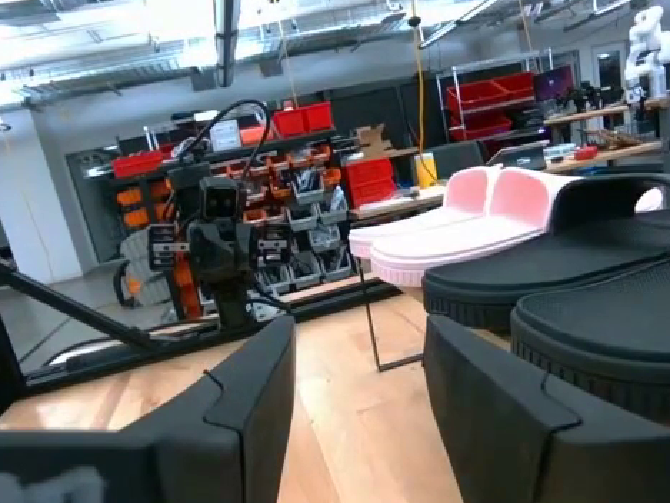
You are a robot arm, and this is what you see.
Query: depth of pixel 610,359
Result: 0.16m
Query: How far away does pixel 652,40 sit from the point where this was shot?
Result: 3.49m
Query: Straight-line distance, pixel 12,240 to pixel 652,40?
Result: 6.00m
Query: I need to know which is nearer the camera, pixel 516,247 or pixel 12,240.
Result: pixel 516,247
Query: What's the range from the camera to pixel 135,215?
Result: 2.72m
